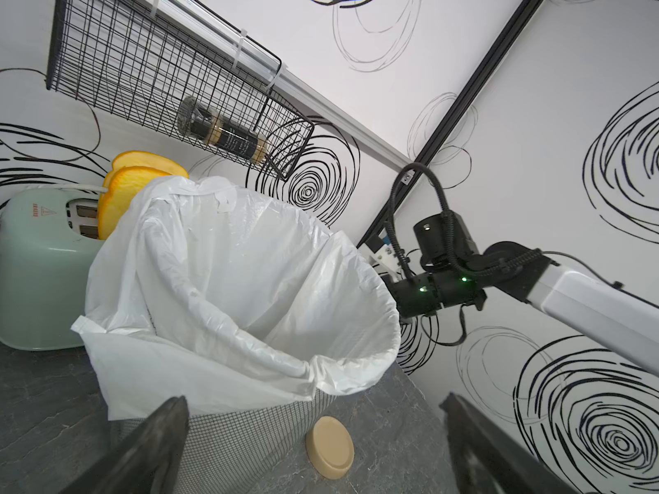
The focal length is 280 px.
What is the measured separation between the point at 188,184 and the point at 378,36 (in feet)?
1.663

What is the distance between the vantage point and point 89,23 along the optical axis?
0.308 meters

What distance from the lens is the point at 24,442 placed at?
26.4cm

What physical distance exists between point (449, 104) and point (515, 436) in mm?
778

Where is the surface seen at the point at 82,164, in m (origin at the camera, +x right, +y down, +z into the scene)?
(-0.391, -0.122, 0.412)

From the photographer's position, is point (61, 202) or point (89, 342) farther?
point (61, 202)

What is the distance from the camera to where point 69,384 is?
0.322 meters

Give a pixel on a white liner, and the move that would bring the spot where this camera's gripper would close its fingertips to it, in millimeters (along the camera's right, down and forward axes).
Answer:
(220, 277), offset (-139, -14, 258)

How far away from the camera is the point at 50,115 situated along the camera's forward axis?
362 millimetres

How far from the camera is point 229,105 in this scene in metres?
0.451

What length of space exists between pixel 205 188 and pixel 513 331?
0.706 m

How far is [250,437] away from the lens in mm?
220

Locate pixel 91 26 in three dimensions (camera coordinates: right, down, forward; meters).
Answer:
(-0.282, -0.245, 0.311)

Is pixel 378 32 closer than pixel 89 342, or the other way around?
pixel 89 342

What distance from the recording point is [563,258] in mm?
614

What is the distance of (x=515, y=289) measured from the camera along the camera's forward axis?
361 millimetres

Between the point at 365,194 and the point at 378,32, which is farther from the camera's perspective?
the point at 365,194

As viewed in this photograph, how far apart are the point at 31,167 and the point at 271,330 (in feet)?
1.380
